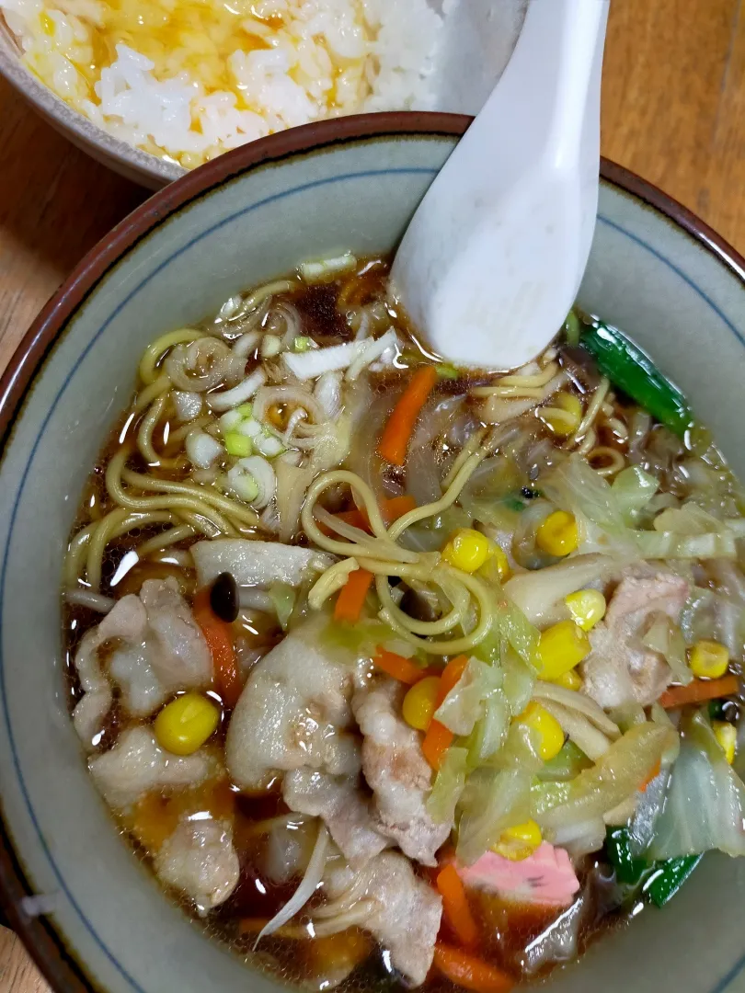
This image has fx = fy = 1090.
Prompt: The chopped green onion near (636,375) or the fatty pork slice near (305,740): which one is farther away from the camera? Reply in plain English.
Response: Of the chopped green onion near (636,375) and the fatty pork slice near (305,740), the camera is farther from the chopped green onion.

Prompt: Is the shredded cabbage near (498,795)'s width bigger than 1.2 in?
Response: no

Prompt: So how long's the sliced pork near (397,772)? Reply in plain English.
Response: Measured end to end, the sliced pork near (397,772) is approximately 1.4 in.

Prompt: The fatty pork slice near (305,740) width? Reply in plain English.
Response: The fatty pork slice near (305,740) has a width of 1.1 in.

Prompt: What's the actual width across the chopped green onion near (636,375)? Reply in plain English.
Response: Side to side, the width of the chopped green onion near (636,375) is about 0.4 in.

Prompt: Regardless of distance from the camera, is the fatty pork slice near (305,740) or the carrot stick near (219,648) bigger? Reply in plain English.
Response: Comparing the real dimensions of the fatty pork slice near (305,740) and the carrot stick near (219,648), the bigger is the fatty pork slice.

Prompt: Can you estimate how long the onion slice near (303,886) is? Reply in plain English.
Response: The true length of the onion slice near (303,886), not its pixel size, is 1.1 in.

